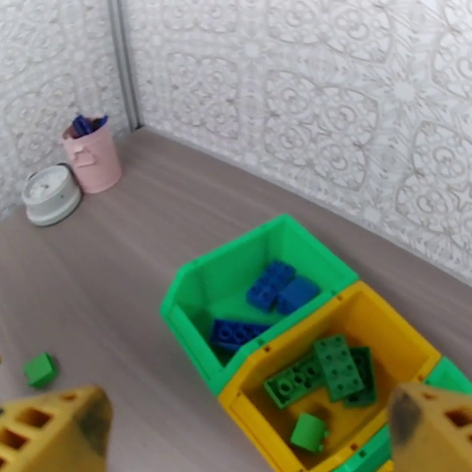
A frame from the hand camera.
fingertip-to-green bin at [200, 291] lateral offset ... 6.0 cm left.
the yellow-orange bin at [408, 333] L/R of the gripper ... Right.
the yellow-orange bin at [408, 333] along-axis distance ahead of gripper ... 15.6 cm.
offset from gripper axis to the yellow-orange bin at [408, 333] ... 14.7 cm right / 12.0 cm down.
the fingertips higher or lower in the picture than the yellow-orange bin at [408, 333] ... Lower.
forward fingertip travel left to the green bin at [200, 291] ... 24.5 cm.
